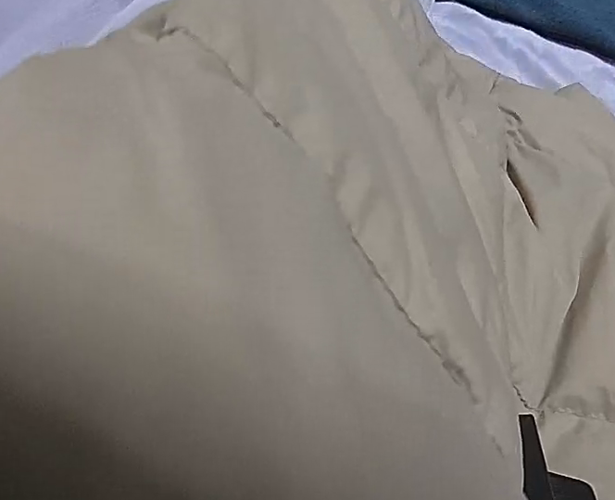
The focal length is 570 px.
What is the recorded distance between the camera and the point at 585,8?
416mm

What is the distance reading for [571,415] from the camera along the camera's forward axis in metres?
0.153

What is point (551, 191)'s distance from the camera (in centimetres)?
19.9

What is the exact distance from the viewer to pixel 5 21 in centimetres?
25.5

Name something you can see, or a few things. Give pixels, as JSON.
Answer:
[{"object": "beige puffer coat", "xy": [234, 301]}]

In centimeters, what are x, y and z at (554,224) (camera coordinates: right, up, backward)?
(8.6, 1.0, -18.9)

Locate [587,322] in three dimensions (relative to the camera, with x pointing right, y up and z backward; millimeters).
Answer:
(88, -23, -166)

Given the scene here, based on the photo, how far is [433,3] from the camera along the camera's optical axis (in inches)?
15.04

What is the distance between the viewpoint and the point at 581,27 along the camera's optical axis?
15.90 inches

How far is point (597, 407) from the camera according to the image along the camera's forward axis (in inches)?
6.02

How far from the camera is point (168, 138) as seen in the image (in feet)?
0.330

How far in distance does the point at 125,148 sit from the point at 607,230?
0.174 m
